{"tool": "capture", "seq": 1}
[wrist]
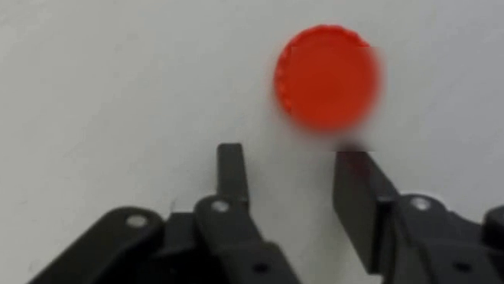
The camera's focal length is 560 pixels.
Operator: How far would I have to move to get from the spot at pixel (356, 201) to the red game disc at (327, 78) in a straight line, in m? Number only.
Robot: 0.040
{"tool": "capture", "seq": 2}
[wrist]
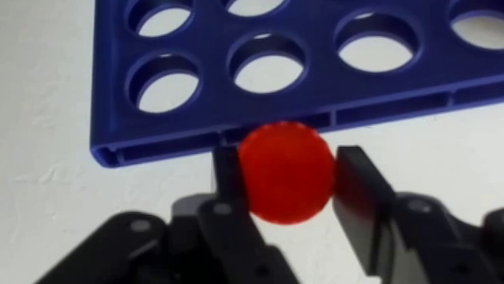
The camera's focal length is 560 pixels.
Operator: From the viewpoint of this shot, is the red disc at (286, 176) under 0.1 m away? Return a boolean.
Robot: false
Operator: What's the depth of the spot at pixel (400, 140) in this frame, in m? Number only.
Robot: 0.451
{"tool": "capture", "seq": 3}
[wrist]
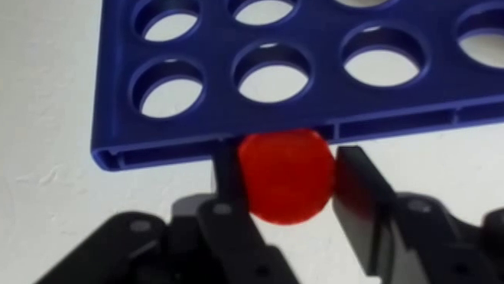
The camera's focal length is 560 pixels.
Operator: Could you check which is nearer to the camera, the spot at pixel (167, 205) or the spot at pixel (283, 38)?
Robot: spot at pixel (283, 38)
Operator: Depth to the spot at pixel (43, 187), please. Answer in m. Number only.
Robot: 0.283
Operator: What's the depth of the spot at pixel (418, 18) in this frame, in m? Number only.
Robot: 0.182
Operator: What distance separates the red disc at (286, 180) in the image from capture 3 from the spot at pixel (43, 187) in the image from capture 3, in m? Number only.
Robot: 0.167
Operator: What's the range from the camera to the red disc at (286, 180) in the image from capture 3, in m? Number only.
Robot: 0.165
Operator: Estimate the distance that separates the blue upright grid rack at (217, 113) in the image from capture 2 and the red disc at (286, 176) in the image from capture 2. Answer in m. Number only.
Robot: 0.029
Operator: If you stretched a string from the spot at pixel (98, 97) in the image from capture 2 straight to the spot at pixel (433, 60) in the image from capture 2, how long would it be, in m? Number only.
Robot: 0.105
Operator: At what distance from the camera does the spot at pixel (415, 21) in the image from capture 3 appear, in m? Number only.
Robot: 0.182
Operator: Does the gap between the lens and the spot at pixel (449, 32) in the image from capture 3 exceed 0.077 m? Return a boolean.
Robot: true
